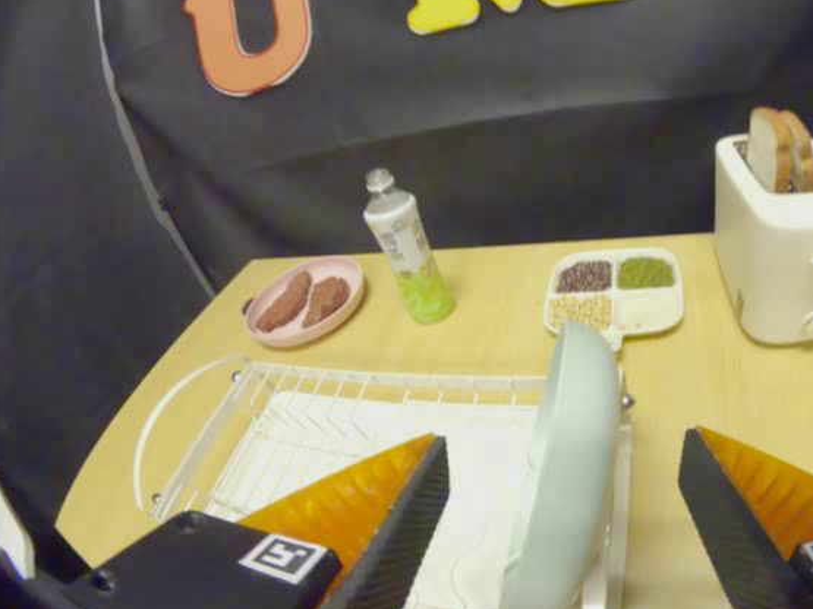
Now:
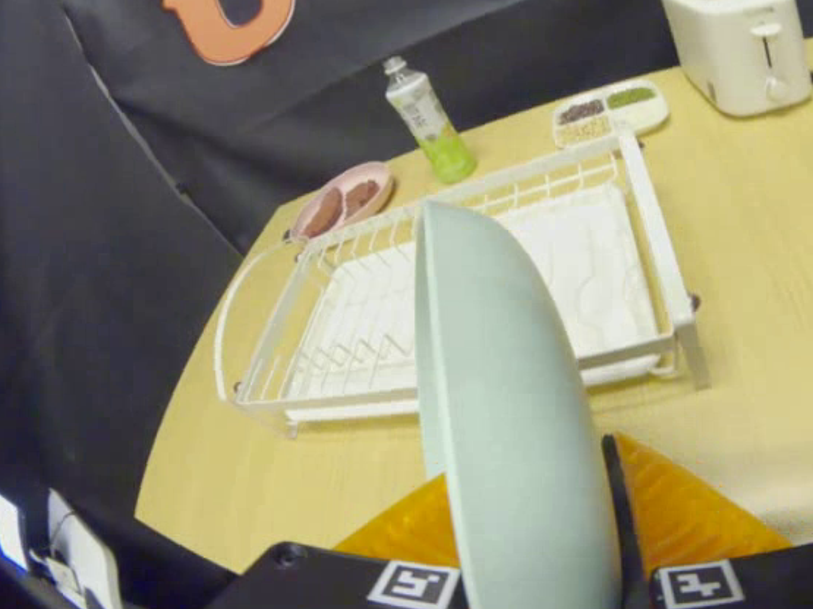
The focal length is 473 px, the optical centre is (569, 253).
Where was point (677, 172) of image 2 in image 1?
[670, 400]
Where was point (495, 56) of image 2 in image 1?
[512, 166]
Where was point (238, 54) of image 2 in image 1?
[242, 86]
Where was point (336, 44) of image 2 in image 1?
[342, 106]
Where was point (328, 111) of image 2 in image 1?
[319, 178]
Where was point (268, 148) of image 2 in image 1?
[254, 195]
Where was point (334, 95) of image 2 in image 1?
[329, 162]
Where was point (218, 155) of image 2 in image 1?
[205, 186]
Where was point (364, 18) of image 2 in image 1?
[378, 83]
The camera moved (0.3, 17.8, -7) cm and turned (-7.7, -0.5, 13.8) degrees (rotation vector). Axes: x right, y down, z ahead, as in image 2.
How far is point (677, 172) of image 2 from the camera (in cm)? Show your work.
In image 1: (670, 400)
Lens distortion: too large to triangulate
Depth ≈ 49.8 cm
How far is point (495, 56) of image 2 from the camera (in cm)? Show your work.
In image 1: (512, 166)
Lens distortion: too large to triangulate
Depth ≈ 76.0 cm
